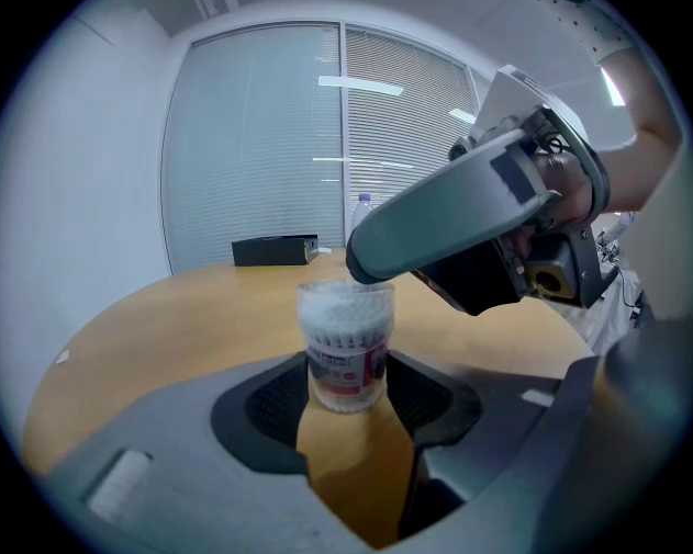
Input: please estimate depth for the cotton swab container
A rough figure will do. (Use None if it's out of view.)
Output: About 0.08 m
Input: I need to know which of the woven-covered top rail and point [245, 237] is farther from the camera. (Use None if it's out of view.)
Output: None
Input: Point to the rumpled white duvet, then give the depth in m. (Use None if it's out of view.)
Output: None
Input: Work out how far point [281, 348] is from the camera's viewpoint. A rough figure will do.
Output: About 0.16 m
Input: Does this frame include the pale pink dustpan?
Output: No
